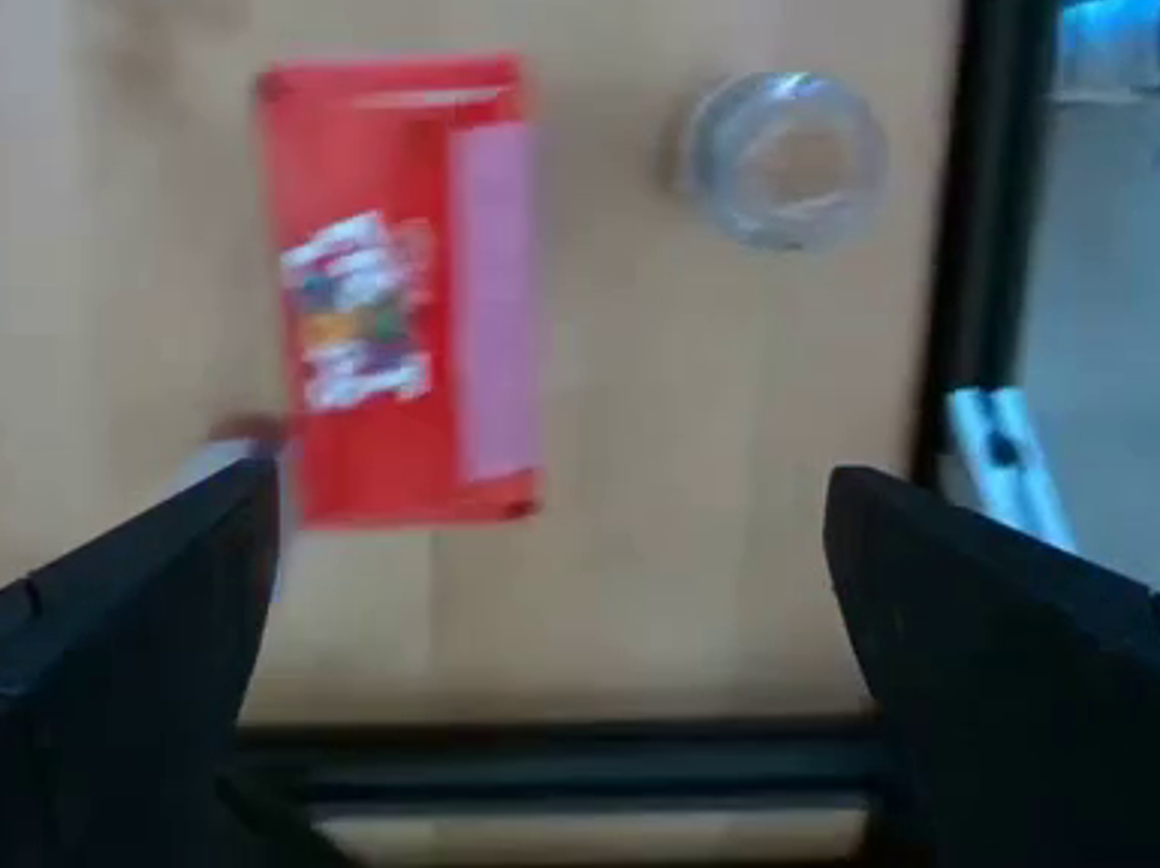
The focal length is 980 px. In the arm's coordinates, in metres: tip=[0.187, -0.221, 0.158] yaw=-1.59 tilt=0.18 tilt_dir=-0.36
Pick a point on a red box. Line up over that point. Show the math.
Red box: pixel (387, 287)
Spot straight below the gripper: (507, 405)
Gap right in the image: about -0.018 m
Gap up in the image: about 0.019 m
Image right, in the arm's axes = (cos(yaw), sin(yaw)) = (cos(-1.59), sin(-1.59)) = (-0.019, -1.000)
Image up, in the arm's axes = (-sin(yaw), cos(yaw)) = (1.000, -0.019)
Move = gap right * image right + gap up * image up = -0.018 * (-0.019, -1.000) + 0.019 * (1.000, -0.019) = (0.019, 0.018) m
Goal = tip + move = (0.187, -0.221) + (0.019, 0.018) = (0.206, -0.203) m
Distance to move = sqrt(0.019^2 + 0.018^2) = 0.026 m
Lined up to begin with (within 0.02 m)? 0.026 >= 0.02, so no
